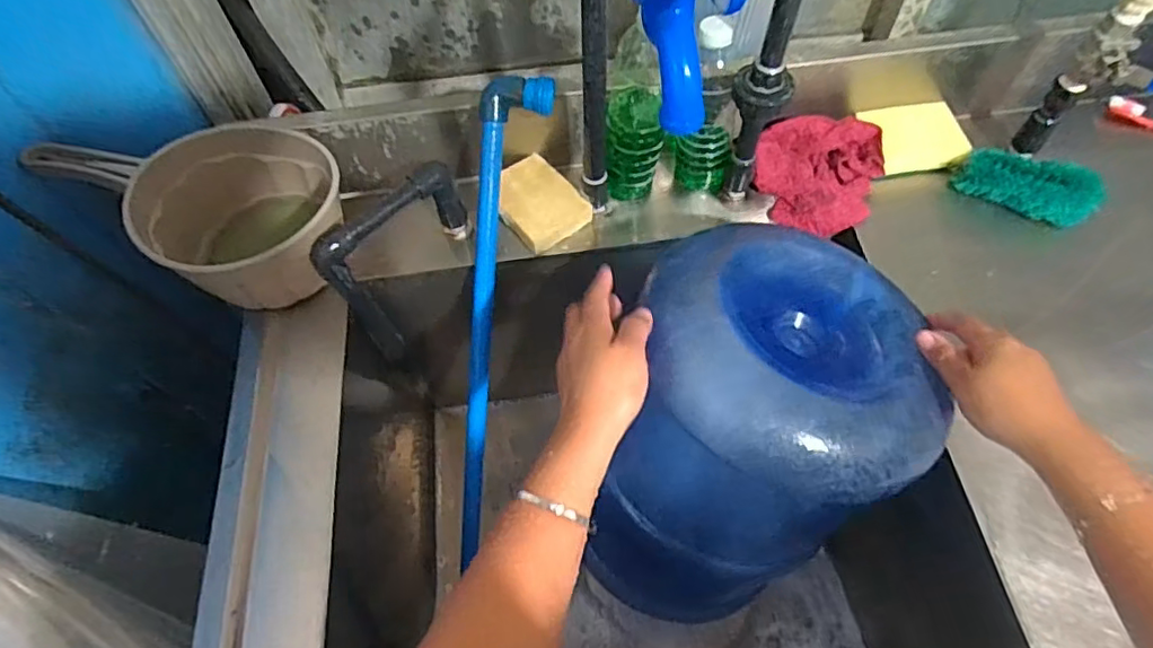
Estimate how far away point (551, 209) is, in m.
0.647
